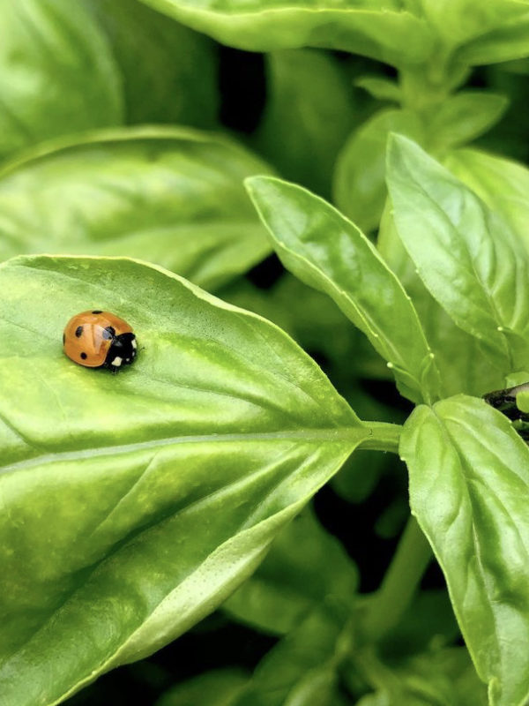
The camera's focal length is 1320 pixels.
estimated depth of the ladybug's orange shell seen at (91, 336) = 106 mm
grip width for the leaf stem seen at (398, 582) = 3 mm
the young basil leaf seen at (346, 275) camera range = 115 mm
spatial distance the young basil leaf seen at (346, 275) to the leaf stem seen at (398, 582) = 34 mm
